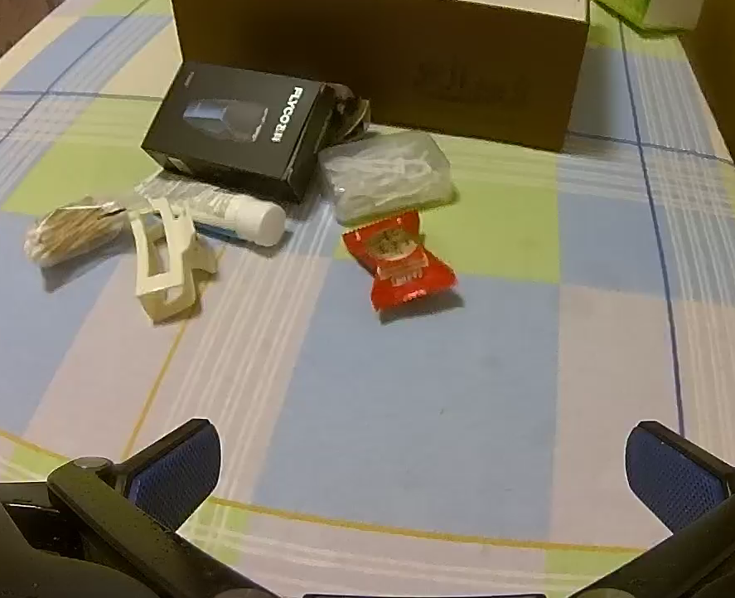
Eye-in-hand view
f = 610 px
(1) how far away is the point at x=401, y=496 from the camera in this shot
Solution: 30.1 centimetres
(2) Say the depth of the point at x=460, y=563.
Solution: 27.6 centimetres
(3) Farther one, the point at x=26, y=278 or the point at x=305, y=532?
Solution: the point at x=26, y=278
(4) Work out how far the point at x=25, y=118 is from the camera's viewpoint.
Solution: 54.6 centimetres
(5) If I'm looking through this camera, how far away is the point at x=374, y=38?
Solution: 44.7 centimetres
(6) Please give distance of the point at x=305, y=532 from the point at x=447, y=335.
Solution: 14.4 centimetres
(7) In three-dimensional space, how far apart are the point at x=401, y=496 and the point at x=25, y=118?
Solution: 52.3 centimetres
